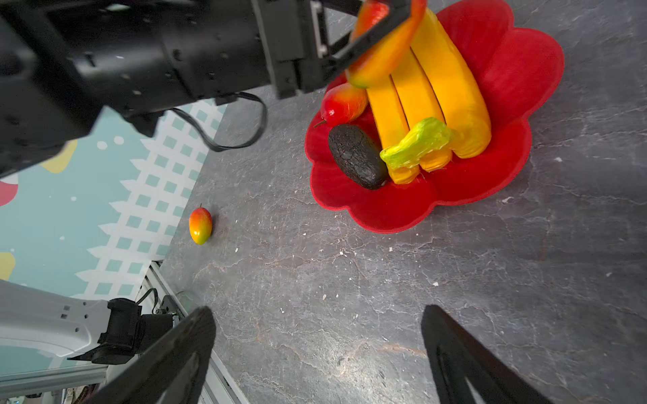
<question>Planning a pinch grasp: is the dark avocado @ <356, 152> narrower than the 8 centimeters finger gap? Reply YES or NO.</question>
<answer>YES.</answer>
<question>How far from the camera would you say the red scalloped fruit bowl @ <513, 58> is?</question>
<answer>20.1 centimeters.</answer>
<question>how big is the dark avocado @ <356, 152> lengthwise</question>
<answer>9.0 centimeters.</answer>
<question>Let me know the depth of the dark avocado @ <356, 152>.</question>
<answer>26.5 centimeters.</answer>
